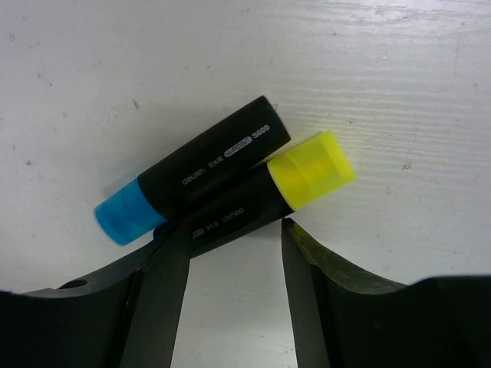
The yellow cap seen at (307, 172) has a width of 3 cm.
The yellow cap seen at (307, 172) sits 13 cm from the camera.
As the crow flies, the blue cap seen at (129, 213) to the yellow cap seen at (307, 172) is 9 cm.
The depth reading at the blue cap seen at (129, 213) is 15 cm.
